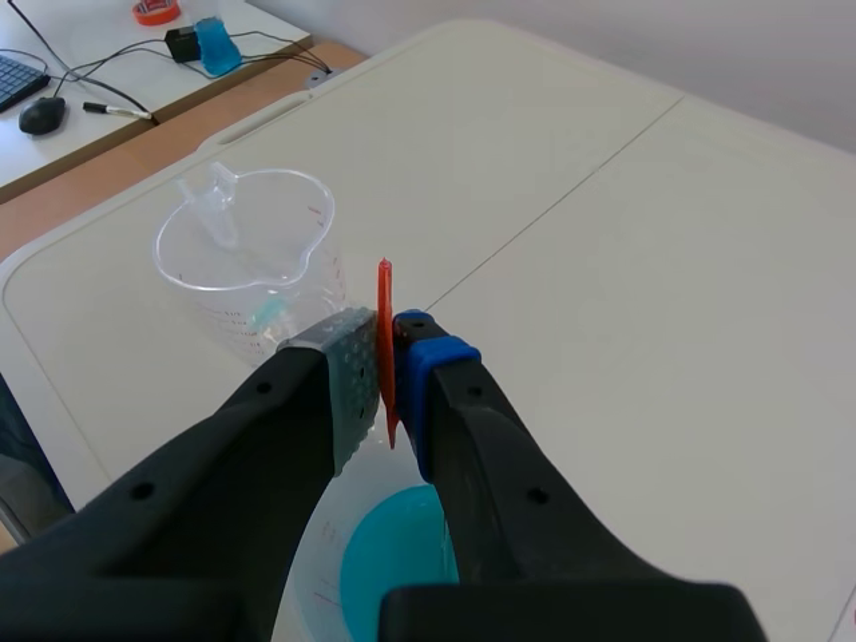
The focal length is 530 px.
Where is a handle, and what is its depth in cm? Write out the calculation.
Position in the image: (284, 106)
Edges: (199, 151), (311, 92)
Apparent size = √((311 - 199)² + (151 - 92)²) = 127 px
True size ≈ 12.1 cm
Depth = focal length · true size / apparent size = 530 · 12.1 / 127 = 50.5 cm
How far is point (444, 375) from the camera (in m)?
0.10
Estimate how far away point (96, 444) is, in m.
0.30
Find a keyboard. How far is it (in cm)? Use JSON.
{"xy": [22, 80], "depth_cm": 94.3}
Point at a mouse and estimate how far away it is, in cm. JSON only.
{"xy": [43, 114], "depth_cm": 86.3}
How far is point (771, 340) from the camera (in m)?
0.32
